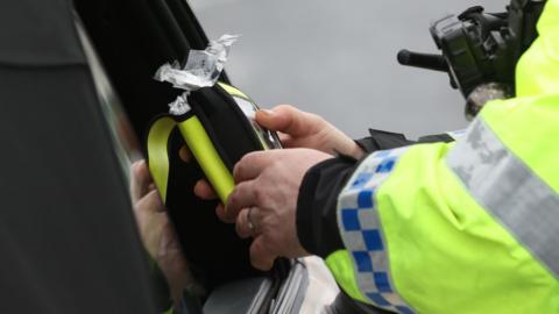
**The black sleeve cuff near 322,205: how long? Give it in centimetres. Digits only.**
9.2

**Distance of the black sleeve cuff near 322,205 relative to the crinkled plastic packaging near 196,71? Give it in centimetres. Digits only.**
25.2

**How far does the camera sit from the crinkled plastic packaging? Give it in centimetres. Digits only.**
119.4

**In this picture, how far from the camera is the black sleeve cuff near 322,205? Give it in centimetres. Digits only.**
103.1

